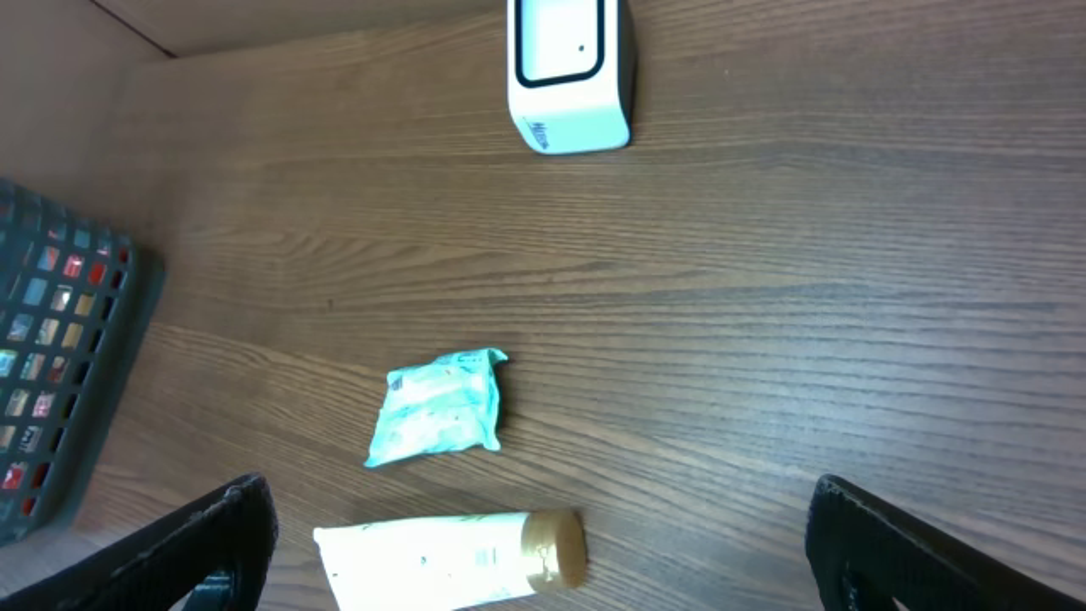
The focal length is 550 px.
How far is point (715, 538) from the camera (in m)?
0.340
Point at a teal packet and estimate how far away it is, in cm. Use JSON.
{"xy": [438, 409], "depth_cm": 41.7}
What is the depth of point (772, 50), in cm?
41.3
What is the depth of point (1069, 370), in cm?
29.1
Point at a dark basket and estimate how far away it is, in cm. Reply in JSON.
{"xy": [80, 280], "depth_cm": 58.1}
